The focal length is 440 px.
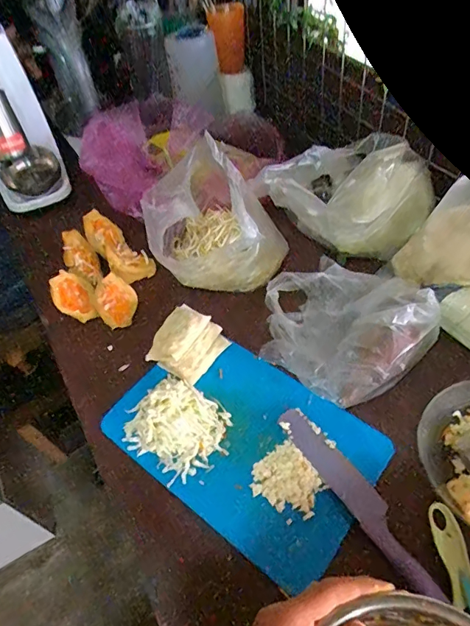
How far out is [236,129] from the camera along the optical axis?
94.8 cm

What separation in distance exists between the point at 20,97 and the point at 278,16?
0.485m

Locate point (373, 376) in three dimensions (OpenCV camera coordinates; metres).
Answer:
(0.154, 0.071, 0.494)

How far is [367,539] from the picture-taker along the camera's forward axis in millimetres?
439

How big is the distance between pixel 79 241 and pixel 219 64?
0.478 metres

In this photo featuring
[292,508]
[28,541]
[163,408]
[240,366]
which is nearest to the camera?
[292,508]

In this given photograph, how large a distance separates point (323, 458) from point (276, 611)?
0.187m

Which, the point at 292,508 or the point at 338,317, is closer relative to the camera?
the point at 292,508

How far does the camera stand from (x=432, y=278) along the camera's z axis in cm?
56.8

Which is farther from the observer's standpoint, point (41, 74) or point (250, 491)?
point (41, 74)

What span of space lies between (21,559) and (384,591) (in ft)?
4.194

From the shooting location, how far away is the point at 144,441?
19.71 inches

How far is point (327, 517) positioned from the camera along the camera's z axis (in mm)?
451

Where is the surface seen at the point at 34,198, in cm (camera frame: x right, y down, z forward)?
(-35.6, -20.3, 78.8)

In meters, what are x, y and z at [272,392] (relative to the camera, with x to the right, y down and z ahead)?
(0.044, 0.095, 0.530)

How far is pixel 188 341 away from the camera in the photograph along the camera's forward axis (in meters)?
0.541

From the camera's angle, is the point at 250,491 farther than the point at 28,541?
No

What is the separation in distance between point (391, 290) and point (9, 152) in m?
0.627

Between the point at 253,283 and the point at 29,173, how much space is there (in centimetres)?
47.4

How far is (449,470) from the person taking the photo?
46.3 centimetres

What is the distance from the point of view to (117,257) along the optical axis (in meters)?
0.635

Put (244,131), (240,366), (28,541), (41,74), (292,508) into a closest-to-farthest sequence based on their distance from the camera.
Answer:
(292,508)
(240,366)
(41,74)
(244,131)
(28,541)

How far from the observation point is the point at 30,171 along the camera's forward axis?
0.794 m
